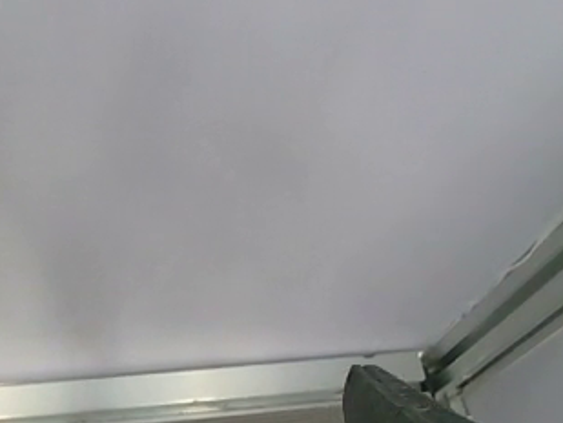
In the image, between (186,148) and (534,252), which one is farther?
(534,252)

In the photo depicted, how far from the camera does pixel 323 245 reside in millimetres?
346

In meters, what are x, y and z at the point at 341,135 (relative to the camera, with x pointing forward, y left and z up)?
(0.271, -0.021, 0.027)

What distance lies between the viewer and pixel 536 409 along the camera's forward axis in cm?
42.4

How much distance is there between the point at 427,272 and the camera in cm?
39.4

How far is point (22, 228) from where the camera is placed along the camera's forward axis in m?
0.28

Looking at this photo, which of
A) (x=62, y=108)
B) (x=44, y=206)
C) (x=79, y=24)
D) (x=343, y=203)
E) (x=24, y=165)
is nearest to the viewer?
(x=79, y=24)

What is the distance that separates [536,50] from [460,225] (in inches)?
4.60

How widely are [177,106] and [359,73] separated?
60 millimetres

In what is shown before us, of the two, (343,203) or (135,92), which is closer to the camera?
(135,92)

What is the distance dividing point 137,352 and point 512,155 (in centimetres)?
23.4

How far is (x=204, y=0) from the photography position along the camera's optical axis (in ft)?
0.66

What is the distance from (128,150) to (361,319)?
227 millimetres

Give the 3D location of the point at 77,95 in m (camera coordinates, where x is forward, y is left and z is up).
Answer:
(0.222, 0.064, 0.036)

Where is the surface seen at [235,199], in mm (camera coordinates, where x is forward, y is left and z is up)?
(294, 19, 5)

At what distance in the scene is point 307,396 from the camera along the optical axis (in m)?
0.45

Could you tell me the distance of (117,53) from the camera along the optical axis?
0.692 feet

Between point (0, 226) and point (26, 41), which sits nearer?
point (26, 41)

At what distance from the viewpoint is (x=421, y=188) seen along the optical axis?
0.32 meters

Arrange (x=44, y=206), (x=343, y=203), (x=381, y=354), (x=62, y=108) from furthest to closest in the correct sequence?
(x=381, y=354) > (x=343, y=203) > (x=44, y=206) > (x=62, y=108)

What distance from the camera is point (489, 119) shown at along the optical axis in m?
0.28

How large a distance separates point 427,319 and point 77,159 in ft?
0.89

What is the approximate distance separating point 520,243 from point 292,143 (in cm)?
16.9
